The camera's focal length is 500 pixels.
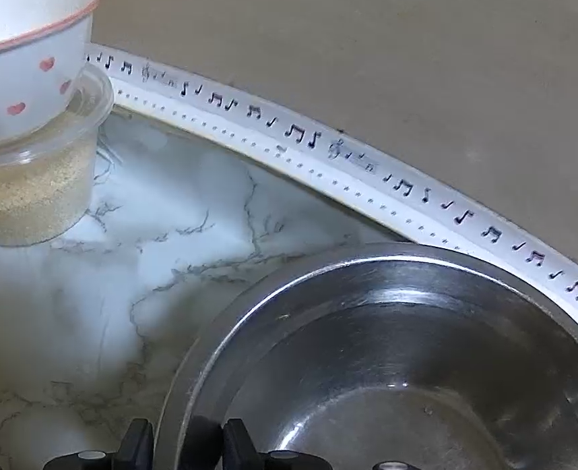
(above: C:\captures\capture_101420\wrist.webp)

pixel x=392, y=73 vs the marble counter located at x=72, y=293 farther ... marble counter located at x=72, y=293
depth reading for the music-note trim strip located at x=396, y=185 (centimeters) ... 22
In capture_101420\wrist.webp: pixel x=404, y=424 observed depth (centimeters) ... 18
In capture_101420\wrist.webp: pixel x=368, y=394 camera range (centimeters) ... 19
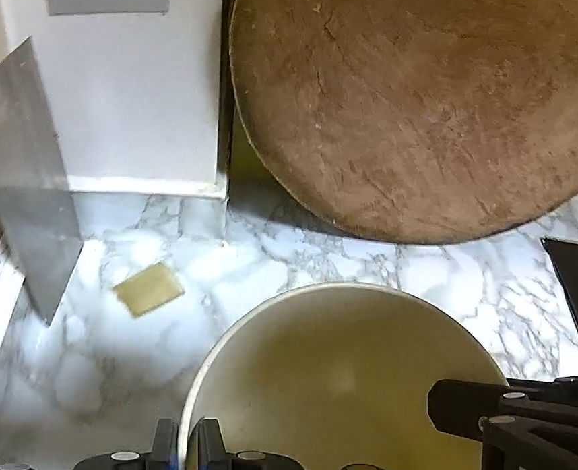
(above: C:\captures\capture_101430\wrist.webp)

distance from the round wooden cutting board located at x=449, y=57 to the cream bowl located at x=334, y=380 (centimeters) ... 24
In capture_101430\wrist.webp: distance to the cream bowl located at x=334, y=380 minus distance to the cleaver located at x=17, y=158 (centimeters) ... -8
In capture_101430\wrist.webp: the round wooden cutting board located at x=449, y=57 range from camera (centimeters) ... 32
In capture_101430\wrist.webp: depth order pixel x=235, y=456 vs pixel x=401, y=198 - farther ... pixel x=401, y=198
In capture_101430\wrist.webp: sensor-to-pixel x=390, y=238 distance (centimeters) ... 45
